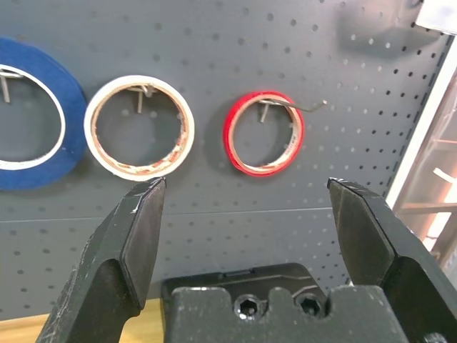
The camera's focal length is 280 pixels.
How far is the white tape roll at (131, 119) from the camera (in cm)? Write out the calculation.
True size ~ 8.9 cm
Endpoints: (100, 88), (177, 166)
Size in the image = sqrt((177 - 100)**2 + (166 - 88)**2) = 110 px
Distance = focal length * true size / size in the image = 280 * 8.9 / 110 = 22.7 cm
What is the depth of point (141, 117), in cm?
25.5
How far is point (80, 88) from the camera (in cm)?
22.5
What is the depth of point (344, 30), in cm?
28.3
